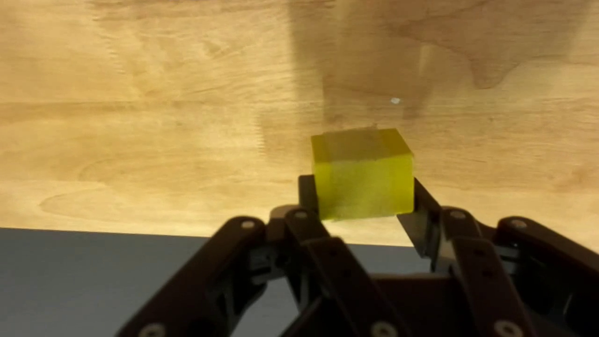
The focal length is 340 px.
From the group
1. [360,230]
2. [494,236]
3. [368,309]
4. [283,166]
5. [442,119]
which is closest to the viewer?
[368,309]

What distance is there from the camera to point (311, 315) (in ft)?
0.271

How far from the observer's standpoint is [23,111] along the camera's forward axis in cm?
24.6

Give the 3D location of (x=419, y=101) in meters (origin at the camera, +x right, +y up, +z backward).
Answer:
(0.071, 0.041, -0.206)

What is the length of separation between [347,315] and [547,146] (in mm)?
211

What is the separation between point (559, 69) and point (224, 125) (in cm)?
19.8

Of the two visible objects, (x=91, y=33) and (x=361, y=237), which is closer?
(x=91, y=33)

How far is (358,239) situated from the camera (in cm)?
30.2

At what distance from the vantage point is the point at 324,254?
95mm

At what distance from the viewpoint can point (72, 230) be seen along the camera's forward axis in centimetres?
34.4

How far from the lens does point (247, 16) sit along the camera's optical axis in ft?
0.602

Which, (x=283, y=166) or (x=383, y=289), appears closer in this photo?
(x=383, y=289)

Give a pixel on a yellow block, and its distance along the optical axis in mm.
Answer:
(367,187), 144 mm

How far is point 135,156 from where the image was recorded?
10.39 inches

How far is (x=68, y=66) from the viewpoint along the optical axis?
0.217m

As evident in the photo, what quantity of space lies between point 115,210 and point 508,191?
0.326 m

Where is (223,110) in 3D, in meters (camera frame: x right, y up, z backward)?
(-0.051, 0.040, -0.226)

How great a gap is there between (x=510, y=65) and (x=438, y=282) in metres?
0.147
